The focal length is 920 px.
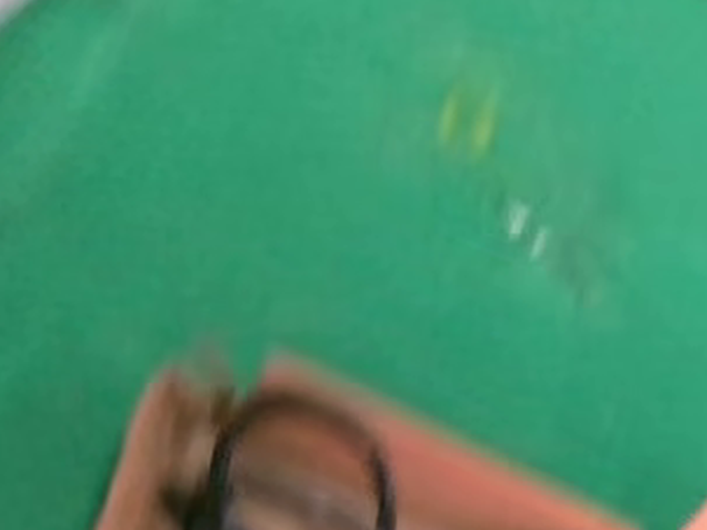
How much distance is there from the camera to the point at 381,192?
0.461m

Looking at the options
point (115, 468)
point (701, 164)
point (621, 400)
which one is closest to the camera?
point (115, 468)

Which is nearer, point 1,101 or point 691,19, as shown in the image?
point 1,101

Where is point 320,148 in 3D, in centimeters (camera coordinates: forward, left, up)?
(45.4, 1.4, 5.5)

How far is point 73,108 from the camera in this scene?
38.7 cm

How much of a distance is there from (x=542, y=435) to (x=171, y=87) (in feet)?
0.764

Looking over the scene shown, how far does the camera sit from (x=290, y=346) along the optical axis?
396mm

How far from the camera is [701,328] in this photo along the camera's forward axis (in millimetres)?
529

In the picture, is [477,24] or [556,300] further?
[477,24]

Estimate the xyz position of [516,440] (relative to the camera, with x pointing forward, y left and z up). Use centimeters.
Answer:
(42.8, -7.8, -8.4)

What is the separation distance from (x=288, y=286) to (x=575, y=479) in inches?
6.55

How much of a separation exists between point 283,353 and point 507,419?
0.114 m

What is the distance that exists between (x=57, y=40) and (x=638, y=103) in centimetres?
37.2

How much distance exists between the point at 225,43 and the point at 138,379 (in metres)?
0.176

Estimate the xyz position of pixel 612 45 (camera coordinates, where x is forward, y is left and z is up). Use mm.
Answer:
(621, -177, 151)

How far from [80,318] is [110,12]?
0.135m

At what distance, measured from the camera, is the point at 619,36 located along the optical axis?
632mm

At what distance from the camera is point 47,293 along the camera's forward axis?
1.175ft

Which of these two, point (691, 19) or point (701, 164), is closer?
point (701, 164)

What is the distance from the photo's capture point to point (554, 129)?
1.799ft

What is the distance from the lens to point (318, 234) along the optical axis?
43.1 centimetres

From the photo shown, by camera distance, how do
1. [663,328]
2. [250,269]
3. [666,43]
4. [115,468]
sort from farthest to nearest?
[666,43] → [663,328] → [250,269] → [115,468]

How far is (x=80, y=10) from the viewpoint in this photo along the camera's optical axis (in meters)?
0.402
